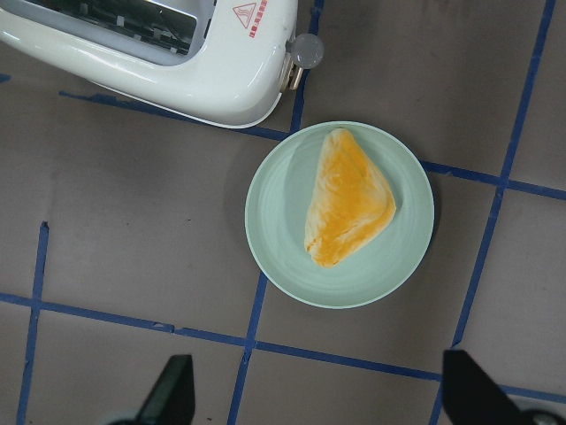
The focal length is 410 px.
Check if the spot at pixel (325, 93) is closer to camera than the spot at pixel (178, 394).
A: Yes
B: No
B
depth from camera for the spot at pixel (305, 179)
A: 217 millimetres
B: 308 millimetres
C: 437 millimetres
D: 153 millimetres
C
Tell me the distance from the viewpoint to the spot at pixel (264, 276).
A: 960 millimetres
B: 318 millimetres
C: 460 millimetres
D: 664 millimetres
C
camera to the spot at pixel (263, 165) distance pls
A: 669 millimetres
B: 414 millimetres
C: 1747 millimetres
D: 1081 millimetres
B
